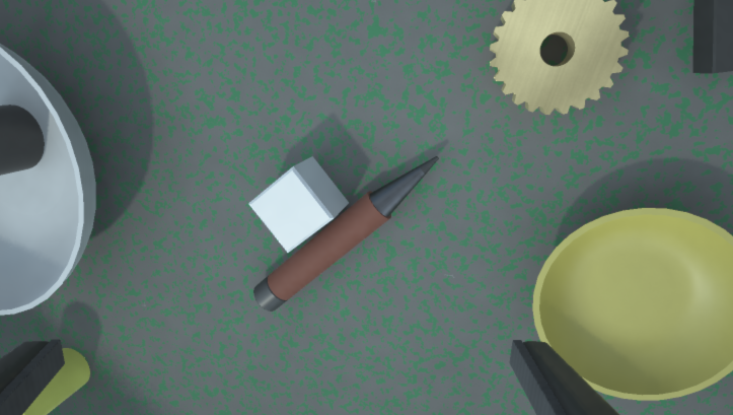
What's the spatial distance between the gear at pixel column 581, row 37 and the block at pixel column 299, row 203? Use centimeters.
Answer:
14.5
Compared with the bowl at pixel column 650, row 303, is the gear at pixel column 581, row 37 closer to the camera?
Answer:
Yes
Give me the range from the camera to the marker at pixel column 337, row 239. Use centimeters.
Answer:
26.1
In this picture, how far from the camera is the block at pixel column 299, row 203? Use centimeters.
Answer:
24.5
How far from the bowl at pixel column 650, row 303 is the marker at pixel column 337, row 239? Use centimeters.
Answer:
15.8
